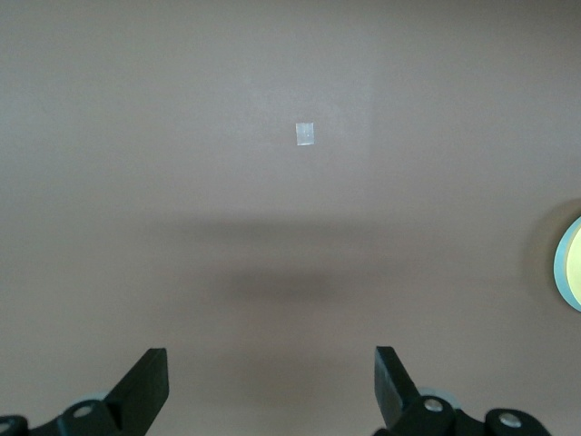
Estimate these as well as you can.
* **gripper tip distance to the small pale tag:** 37.4 cm
